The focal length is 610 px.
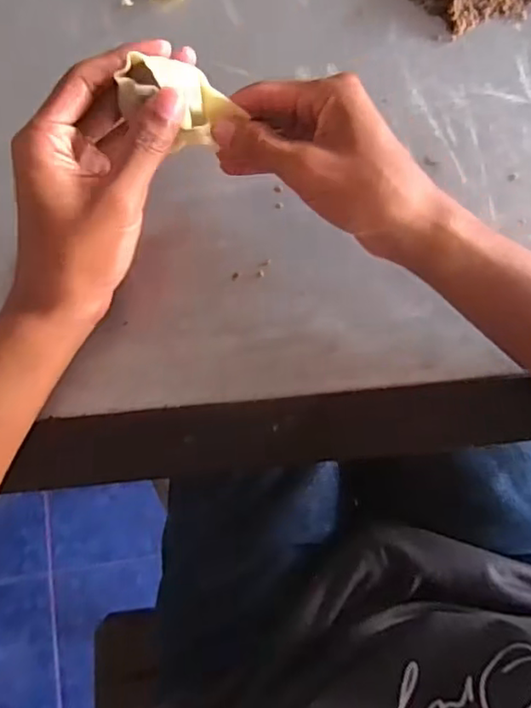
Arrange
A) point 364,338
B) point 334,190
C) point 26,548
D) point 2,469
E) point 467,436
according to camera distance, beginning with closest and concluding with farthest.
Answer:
point 334,190
point 2,469
point 364,338
point 467,436
point 26,548

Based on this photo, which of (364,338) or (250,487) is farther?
(250,487)

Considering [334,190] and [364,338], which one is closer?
[334,190]

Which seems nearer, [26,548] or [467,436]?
[467,436]

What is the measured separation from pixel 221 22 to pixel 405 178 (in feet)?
0.580

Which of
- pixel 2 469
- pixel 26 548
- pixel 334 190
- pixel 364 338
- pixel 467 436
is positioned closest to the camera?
pixel 334 190

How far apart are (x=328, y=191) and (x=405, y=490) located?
257 millimetres

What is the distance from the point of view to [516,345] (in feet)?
0.999

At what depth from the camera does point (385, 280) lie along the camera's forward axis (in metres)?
0.353

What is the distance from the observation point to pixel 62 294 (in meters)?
0.274

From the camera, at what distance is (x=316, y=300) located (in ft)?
1.163

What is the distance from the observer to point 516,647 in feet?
1.143

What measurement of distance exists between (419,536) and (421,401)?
8.6 cm

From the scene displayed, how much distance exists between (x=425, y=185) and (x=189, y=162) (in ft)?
0.484

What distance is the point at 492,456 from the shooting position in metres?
0.436

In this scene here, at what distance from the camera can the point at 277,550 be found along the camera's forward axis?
1.446 ft

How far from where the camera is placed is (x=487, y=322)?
0.303 metres

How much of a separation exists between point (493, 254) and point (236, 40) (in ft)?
0.680

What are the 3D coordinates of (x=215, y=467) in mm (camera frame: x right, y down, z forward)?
(-34, 74, 442)

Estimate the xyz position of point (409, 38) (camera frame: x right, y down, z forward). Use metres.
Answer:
(0.092, -0.199, 0.350)

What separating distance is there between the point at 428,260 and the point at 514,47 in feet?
0.607

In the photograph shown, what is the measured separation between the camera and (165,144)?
0.274m

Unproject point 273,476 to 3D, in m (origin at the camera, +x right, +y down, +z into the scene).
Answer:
(0.006, 0.080, 0.444)
